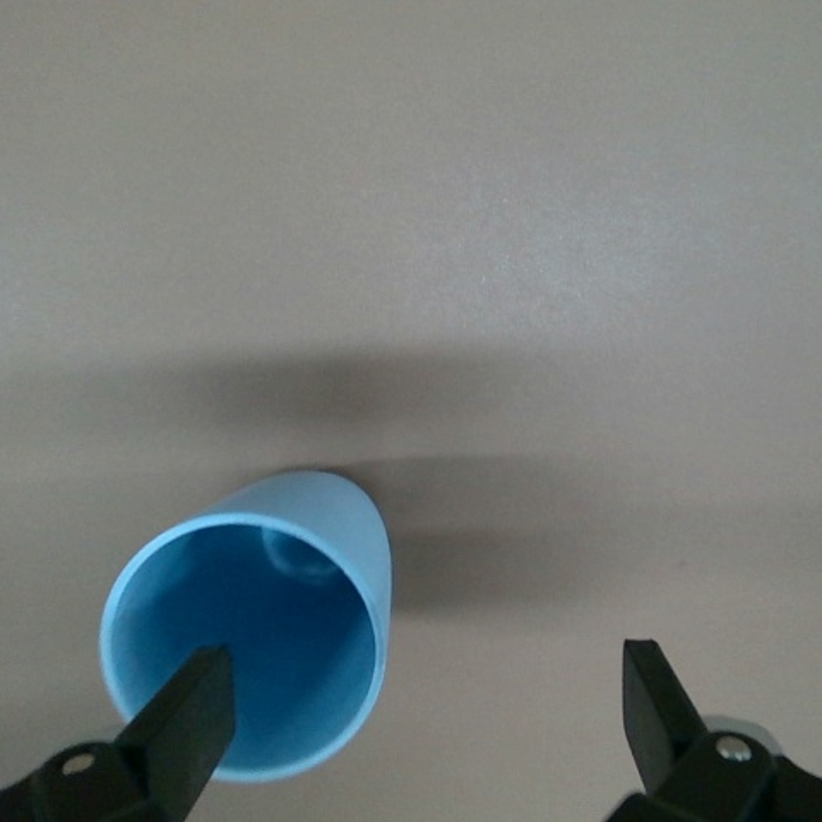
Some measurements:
1. For this frame, decide whether the end effector is aligned with the cup seen at (274, 574) to within 4 cm. True or false?
false
2. Distance the end effector must still advance to draw level with the cup seen at (274, 574)? Give it in centimeters.
Around 11 cm to go.
